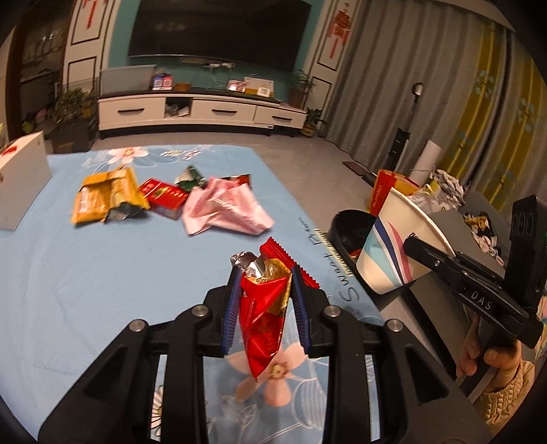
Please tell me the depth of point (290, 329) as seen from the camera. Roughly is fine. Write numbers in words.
nine inches
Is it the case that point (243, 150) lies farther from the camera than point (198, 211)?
yes
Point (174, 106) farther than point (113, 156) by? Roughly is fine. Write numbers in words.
forty-four inches
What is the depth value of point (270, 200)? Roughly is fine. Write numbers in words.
sixteen inches
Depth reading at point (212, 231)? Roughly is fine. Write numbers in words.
twelve inches
